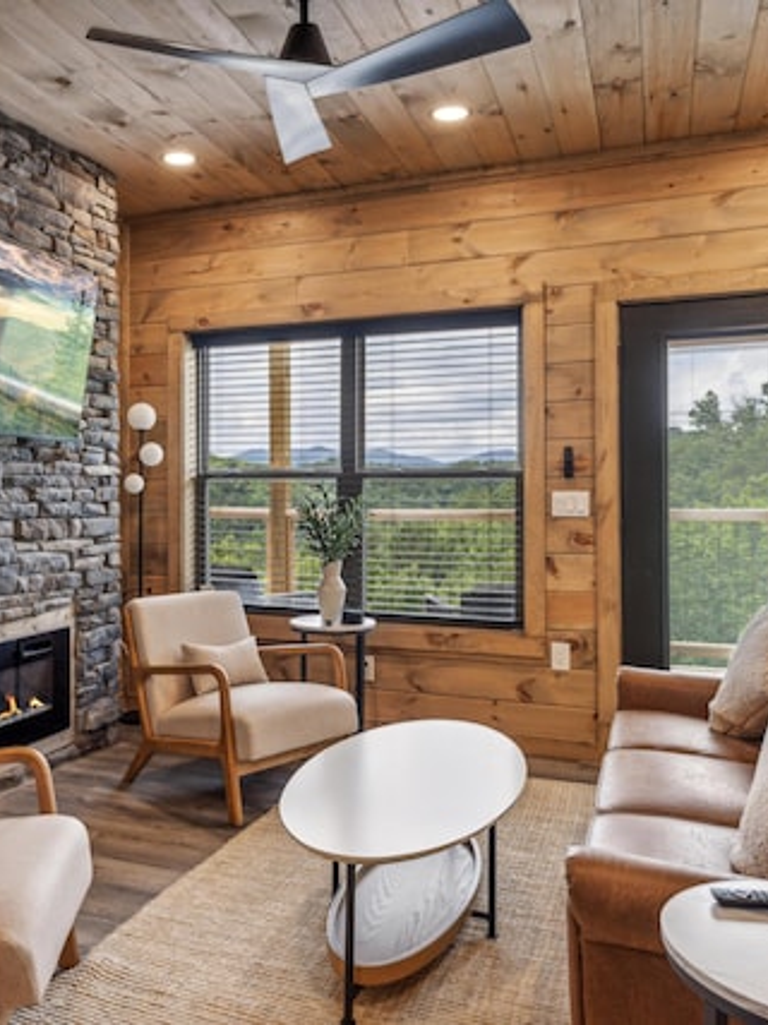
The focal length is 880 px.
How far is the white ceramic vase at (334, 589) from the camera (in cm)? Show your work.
Edge pixels: (332, 560), (332, 627)
True span ≈ 32.9 cm
Span in the image = 627 − 560 = 67 px
Depth = focal length × true span / span in the image = 880 × 32.9 / 67 = 432.1 cm
